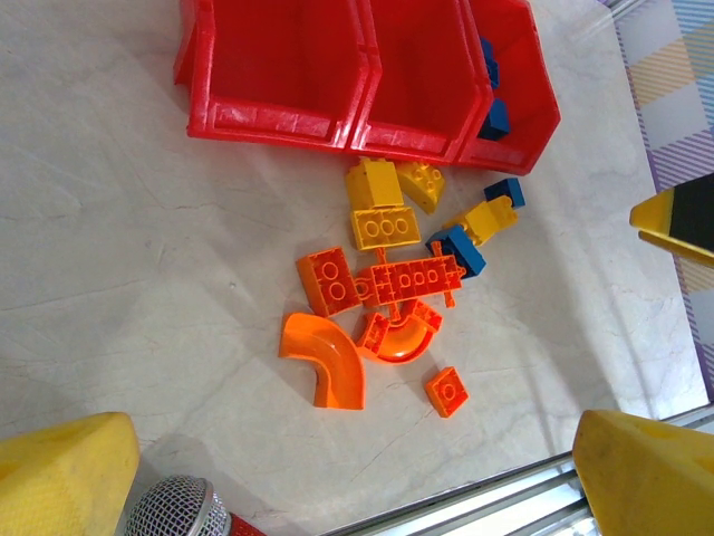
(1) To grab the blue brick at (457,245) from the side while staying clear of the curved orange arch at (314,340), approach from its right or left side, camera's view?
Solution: right
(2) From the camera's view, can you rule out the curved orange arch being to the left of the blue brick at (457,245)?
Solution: no
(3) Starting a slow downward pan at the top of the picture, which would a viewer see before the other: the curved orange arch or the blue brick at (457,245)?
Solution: the blue brick
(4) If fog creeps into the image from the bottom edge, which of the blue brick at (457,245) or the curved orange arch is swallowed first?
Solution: the curved orange arch
